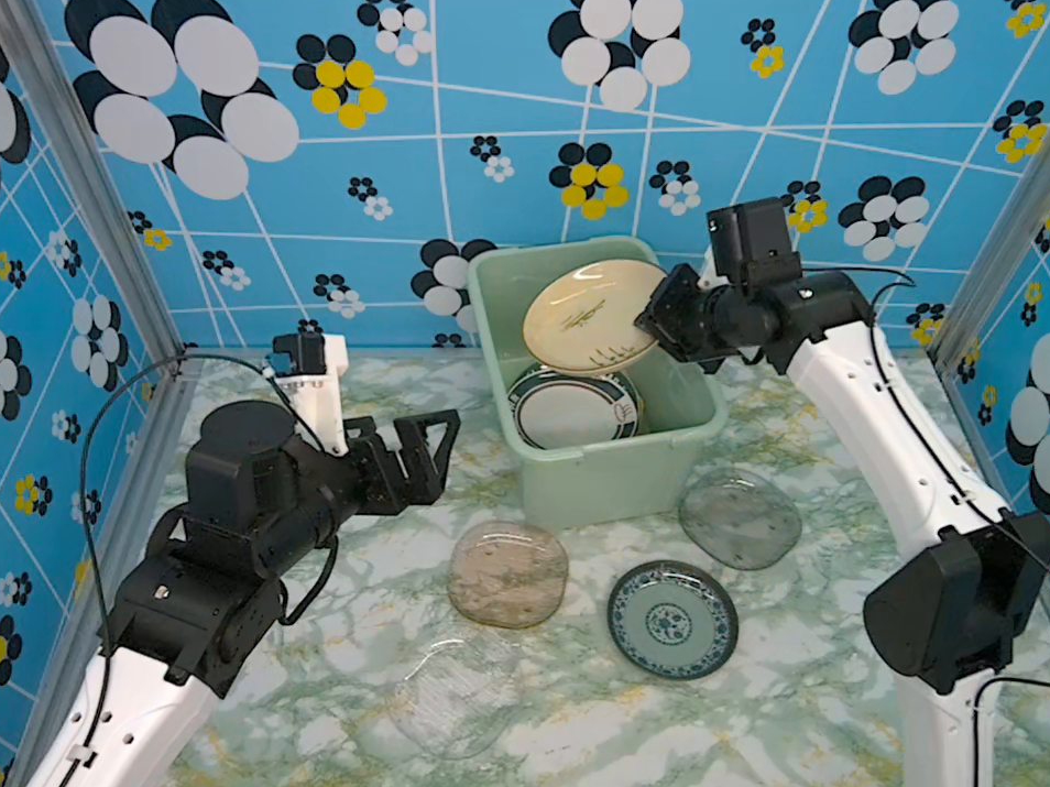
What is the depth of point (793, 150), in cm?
100.0
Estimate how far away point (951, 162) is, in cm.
102.5
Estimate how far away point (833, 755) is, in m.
0.86
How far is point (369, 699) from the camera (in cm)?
89.8
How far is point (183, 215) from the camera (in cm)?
107.9
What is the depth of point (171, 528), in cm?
52.0
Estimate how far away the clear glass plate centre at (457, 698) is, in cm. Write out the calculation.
Opposite edges: (416, 739), (498, 657)
Actual size ≈ 12.4 cm
Size in pixels = √((498 - 416)² + (739 - 657)²) = 116 px
Focal length ≈ 810 px
Depth = focal length · actual size / size in pixels = 810 · 12.4 / 116 = 86.6 cm
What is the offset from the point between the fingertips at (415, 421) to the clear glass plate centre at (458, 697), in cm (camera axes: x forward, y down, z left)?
20.3, 30.4, -2.4
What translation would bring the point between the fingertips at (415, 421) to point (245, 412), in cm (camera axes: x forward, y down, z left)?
-17.7, -0.5, 8.7
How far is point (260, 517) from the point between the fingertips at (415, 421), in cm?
20.5
